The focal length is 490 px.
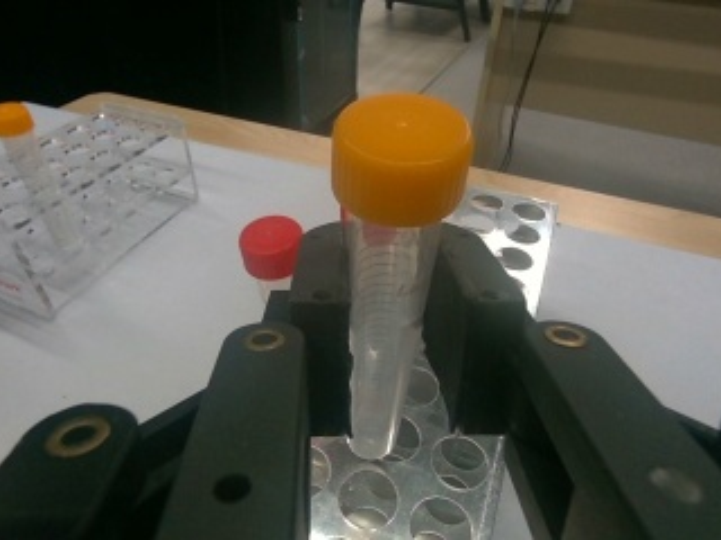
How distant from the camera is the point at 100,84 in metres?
1.06

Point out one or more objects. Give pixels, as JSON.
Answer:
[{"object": "clear orange-capped tube", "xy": [393, 271]}]

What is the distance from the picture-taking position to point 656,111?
51.88 inches

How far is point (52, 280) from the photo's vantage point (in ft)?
0.98

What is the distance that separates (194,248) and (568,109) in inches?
52.89

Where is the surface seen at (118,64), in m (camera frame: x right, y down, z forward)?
(-0.547, -0.466, 1.088)

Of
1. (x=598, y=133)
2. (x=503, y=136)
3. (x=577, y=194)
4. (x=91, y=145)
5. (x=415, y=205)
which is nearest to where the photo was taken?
(x=415, y=205)

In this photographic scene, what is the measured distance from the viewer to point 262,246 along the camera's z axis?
153 millimetres

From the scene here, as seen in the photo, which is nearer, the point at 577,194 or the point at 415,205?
the point at 415,205

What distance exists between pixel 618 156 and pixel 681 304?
1883 millimetres

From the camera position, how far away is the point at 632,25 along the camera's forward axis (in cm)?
122.7

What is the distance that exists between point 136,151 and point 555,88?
1341mm

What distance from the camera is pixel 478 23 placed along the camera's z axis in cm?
350.2

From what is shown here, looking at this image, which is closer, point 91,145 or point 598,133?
point 91,145

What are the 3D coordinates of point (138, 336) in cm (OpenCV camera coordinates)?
(-13.6, 4.1, 29.7)

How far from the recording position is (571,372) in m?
0.07

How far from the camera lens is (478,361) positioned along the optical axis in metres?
0.08

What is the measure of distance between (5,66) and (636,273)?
1.04m
